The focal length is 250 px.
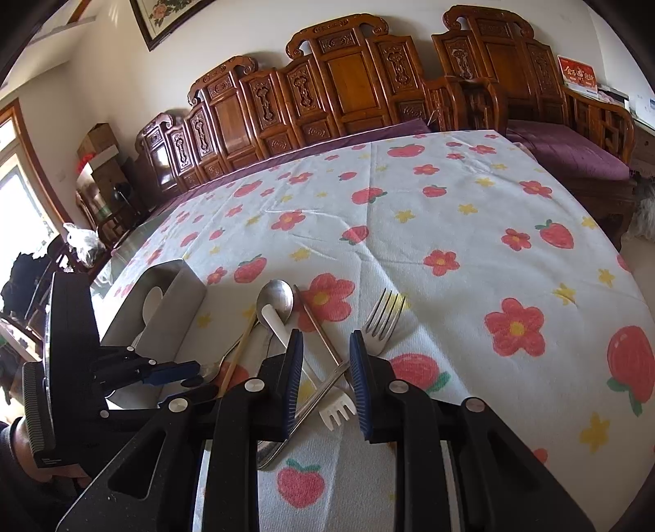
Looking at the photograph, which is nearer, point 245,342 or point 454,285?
point 454,285

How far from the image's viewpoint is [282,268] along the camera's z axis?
298 mm

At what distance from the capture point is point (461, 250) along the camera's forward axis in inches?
8.88

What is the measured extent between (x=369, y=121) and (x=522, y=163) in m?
0.908

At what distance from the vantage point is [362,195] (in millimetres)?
362

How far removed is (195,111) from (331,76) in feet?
2.846

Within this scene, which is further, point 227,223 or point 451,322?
point 227,223

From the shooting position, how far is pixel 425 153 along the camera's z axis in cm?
41.4

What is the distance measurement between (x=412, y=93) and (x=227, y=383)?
1256mm

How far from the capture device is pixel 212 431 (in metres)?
0.062

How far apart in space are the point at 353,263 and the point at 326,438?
17.2 centimetres

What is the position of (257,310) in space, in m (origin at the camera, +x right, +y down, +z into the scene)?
(-0.069, 0.035, 0.248)

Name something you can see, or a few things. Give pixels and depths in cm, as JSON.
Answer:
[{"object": "metal fork", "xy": [383, 319], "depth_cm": 20.3}, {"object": "flowered tablecloth", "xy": [450, 229], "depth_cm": 25.1}, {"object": "white fork", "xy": [338, 411], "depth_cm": 16.0}, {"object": "dark chopstick", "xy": [319, 327], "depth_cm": 21.6}]

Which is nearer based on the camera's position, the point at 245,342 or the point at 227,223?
the point at 245,342

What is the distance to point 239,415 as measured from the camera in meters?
0.063

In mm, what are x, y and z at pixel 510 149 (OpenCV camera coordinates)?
(362, -248, 348)

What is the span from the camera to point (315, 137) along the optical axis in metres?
1.137

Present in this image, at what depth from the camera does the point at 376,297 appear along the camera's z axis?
222 mm
